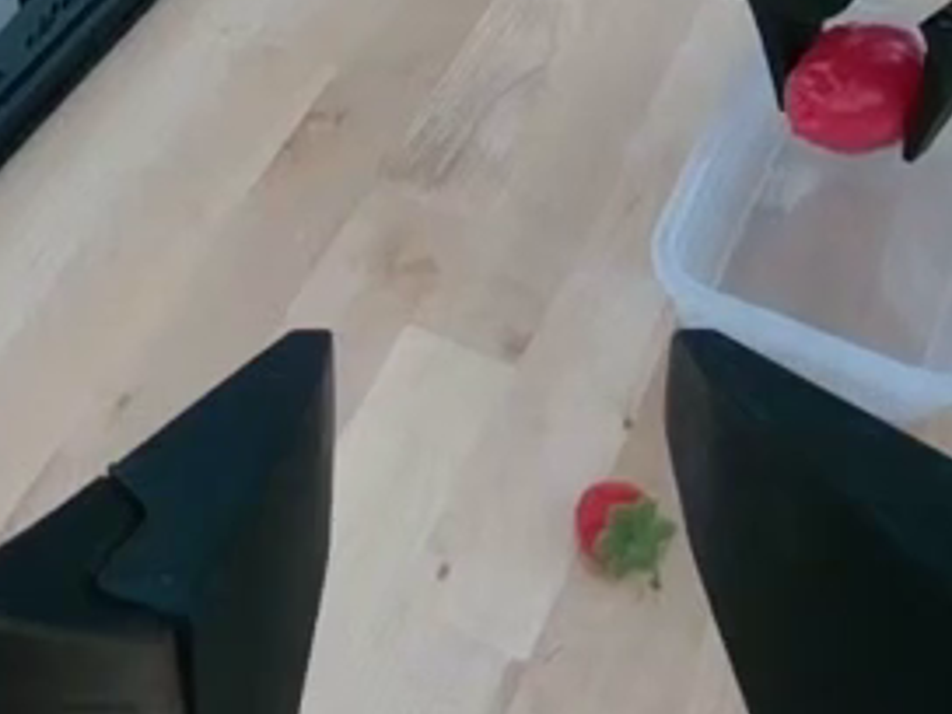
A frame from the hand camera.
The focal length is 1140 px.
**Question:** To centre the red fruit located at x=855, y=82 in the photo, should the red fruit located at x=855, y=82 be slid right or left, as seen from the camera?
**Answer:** left

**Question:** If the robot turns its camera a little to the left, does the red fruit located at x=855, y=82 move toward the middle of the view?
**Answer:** no

